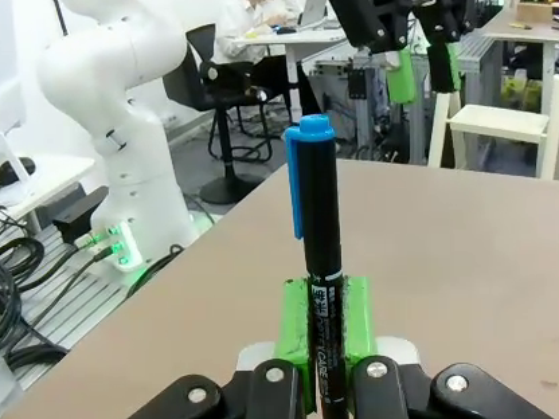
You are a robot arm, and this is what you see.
Input: Compute the depth of the spot at pixel (x=66, y=301) in camera coordinates. Answer in millimeters.
Output: The depth at the spot at pixel (x=66, y=301) is 720 mm.
Input: Tell me whether the spot at pixel (x=199, y=351) is closer to the camera than the spot at pixel (x=82, y=292). Yes or no?
Output: yes
Input: From the camera's viewpoint, is the spot at pixel (x=199, y=176) closer in than the spot at pixel (x=8, y=77)? Yes or no?
Output: no
Input: I need the actual distance from the spot at pixel (x=462, y=237) to the spot at pixel (x=8, y=77), not the on-screen one. Answer in millimeters.
Output: The spot at pixel (x=462, y=237) and the spot at pixel (x=8, y=77) sit about 1074 mm from each other.
Input: For this image, determine the depth of the spot at pixel (x=106, y=227). Answer in millimeters.
Output: The spot at pixel (x=106, y=227) lies at roughly 764 mm from the camera.
Input: From the camera, how far is the spot at pixel (x=462, y=237) in millimeters?
Output: The spot at pixel (x=462, y=237) has a depth from the camera of 512 mm.
